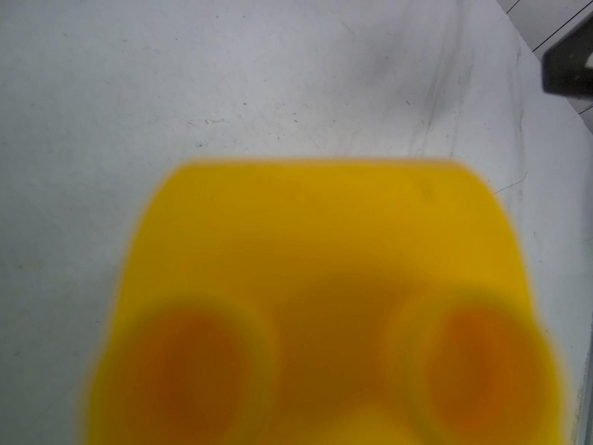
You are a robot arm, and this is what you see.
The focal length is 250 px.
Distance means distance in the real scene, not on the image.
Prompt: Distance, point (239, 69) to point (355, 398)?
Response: 0.181 meters

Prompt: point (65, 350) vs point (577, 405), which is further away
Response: point (577, 405)

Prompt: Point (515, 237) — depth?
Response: 0.211 meters

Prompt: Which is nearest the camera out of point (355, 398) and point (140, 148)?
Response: point (355, 398)

